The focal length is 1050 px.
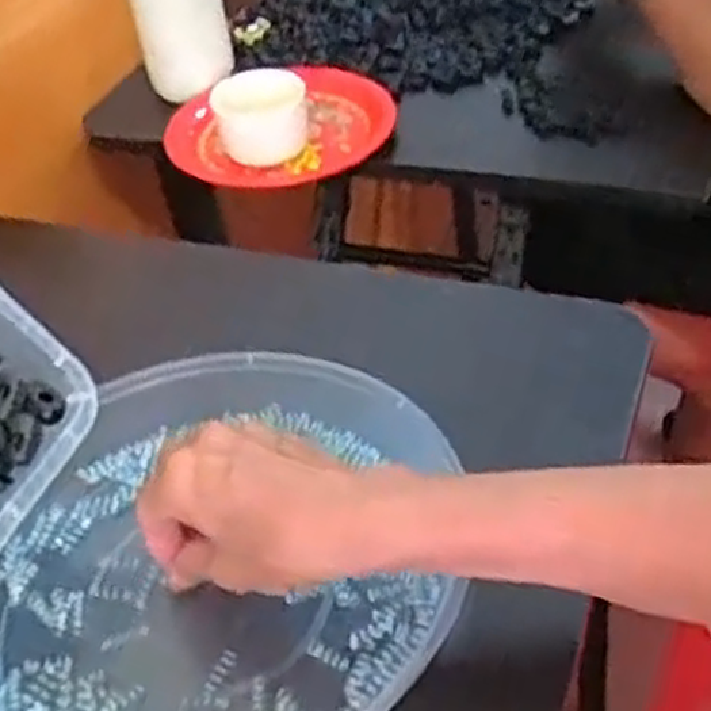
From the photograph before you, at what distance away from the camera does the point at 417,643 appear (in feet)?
1.478

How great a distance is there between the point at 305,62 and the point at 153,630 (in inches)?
20.50

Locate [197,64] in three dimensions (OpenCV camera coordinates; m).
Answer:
(-0.127, -0.235, 0.850)

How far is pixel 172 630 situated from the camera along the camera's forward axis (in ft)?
1.581

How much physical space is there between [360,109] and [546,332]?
28.2 centimetres

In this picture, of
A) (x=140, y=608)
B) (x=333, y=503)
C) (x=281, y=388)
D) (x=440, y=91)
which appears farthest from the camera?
(x=440, y=91)

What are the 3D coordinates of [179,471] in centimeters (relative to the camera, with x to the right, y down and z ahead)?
(-7.0, 4.6, 44.2)

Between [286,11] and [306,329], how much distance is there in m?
0.381

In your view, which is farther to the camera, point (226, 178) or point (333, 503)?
point (226, 178)

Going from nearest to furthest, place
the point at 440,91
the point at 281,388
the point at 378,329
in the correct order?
the point at 281,388, the point at 378,329, the point at 440,91

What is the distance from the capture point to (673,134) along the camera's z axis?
0.776 m

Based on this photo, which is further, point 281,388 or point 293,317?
point 293,317

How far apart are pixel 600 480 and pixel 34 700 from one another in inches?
9.74

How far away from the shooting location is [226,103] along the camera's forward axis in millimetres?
747

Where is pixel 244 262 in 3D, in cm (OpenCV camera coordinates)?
(-7.0, -6.0, 67.9)

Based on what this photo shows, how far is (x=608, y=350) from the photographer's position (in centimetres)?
61.5

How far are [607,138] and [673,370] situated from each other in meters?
0.481

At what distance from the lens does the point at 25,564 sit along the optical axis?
51.2 cm

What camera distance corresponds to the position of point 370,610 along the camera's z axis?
0.471 metres

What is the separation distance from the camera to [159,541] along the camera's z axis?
0.484 metres

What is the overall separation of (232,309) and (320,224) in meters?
0.252

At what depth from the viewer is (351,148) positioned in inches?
30.13
